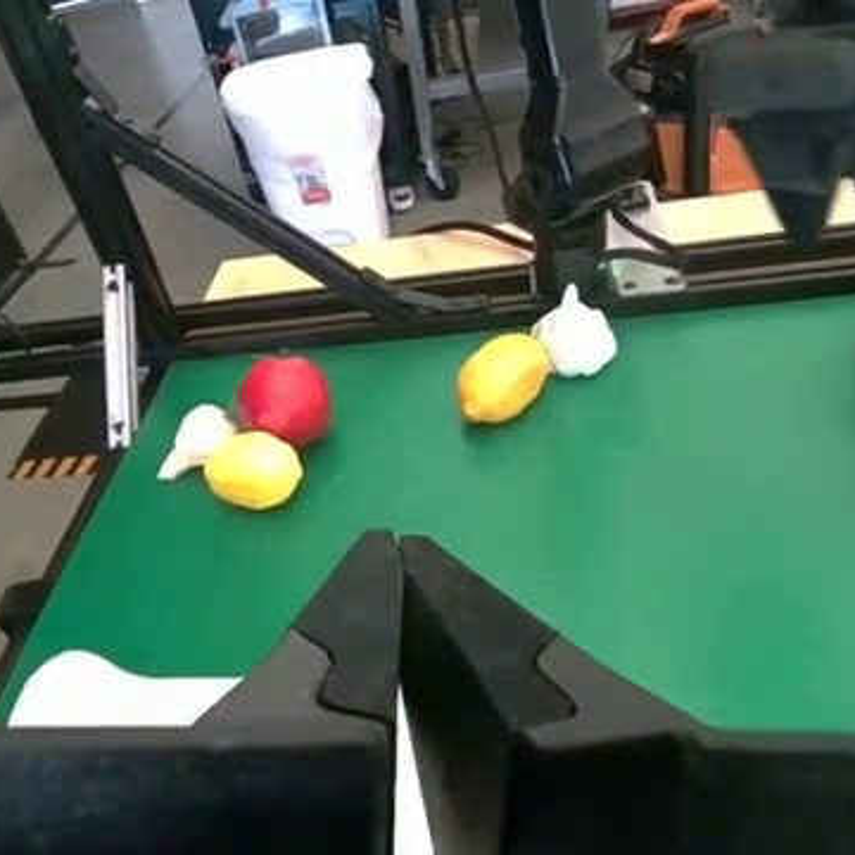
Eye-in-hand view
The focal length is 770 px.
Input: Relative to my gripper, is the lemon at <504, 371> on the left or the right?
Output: right
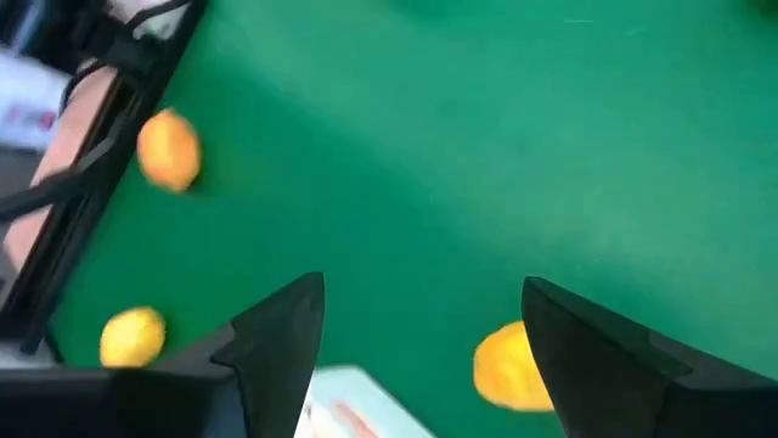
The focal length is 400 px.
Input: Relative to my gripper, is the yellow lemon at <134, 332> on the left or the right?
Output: left
